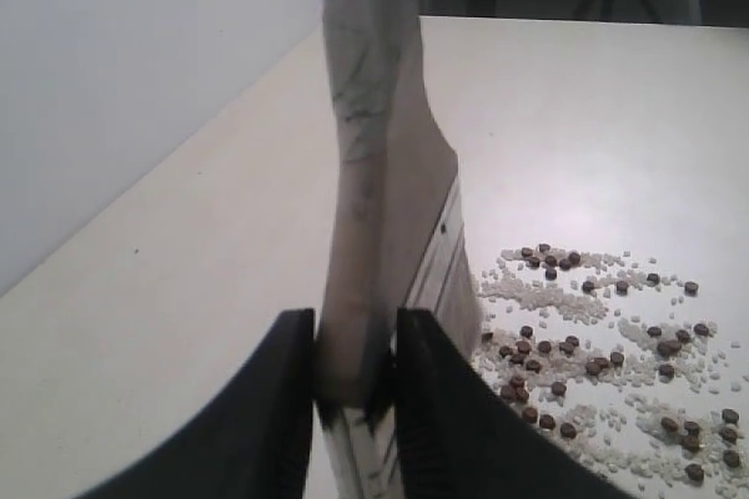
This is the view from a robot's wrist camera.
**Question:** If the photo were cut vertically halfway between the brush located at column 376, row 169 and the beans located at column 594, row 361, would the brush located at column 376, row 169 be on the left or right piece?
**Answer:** left

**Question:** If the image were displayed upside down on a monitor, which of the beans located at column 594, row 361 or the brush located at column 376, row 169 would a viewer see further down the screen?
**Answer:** the brush

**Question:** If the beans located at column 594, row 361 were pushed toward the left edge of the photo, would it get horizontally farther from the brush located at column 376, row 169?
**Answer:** no

